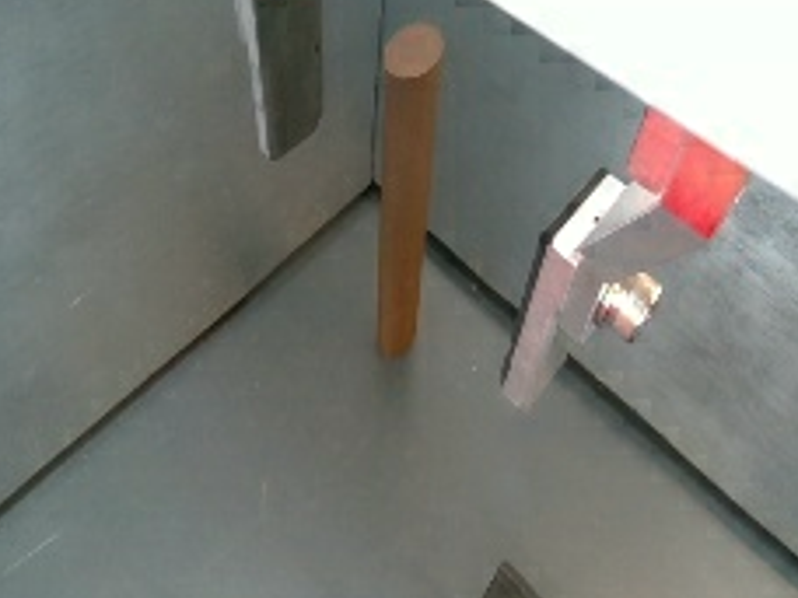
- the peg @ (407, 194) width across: 2.4 centimeters
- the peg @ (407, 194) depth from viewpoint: 26.4 centimeters
